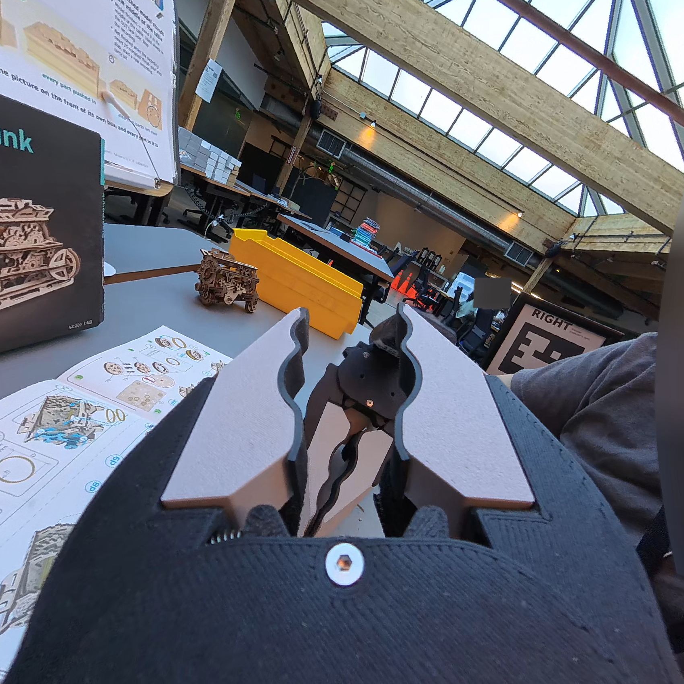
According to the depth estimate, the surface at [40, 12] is 11 inches from the camera.
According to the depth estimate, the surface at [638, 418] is 13 inches from the camera.
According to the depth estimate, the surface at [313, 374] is 19 inches from the camera.
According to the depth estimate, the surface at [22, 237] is 10 inches from the camera.
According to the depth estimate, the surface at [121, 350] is 13 inches from the camera.
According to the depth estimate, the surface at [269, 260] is 25 inches from the camera.
